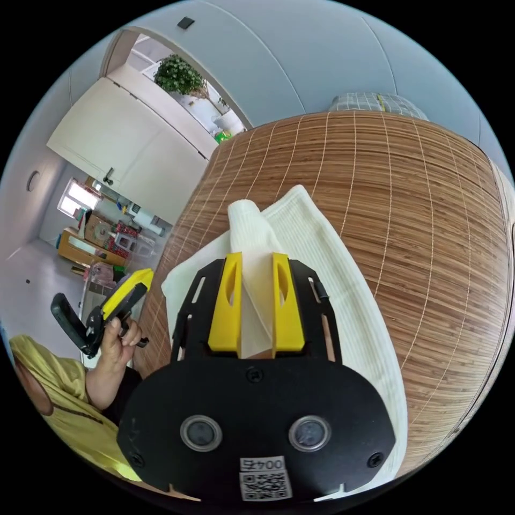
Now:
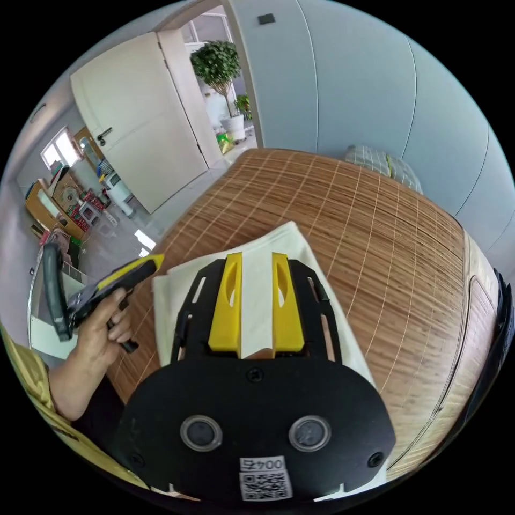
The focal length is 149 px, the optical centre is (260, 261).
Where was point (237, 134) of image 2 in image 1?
[234, 128]
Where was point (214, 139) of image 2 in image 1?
[213, 141]
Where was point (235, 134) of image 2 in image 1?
[233, 129]
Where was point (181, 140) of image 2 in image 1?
[181, 154]
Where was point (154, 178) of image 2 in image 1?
[169, 195]
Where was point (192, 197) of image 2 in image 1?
hidden
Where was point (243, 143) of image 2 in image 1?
hidden
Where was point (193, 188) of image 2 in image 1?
hidden
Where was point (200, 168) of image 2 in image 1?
hidden
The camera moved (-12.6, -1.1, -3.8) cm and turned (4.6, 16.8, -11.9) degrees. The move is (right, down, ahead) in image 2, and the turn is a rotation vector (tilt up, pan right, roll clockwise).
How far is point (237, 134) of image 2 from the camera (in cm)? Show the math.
Same point in image 1: (234, 128)
Lens distortion: too large to triangulate
Depth ≈ 160.3 cm
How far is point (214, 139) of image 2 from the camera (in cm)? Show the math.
Same point in image 1: (213, 141)
Lens distortion: too large to triangulate
Depth ≈ 132.7 cm
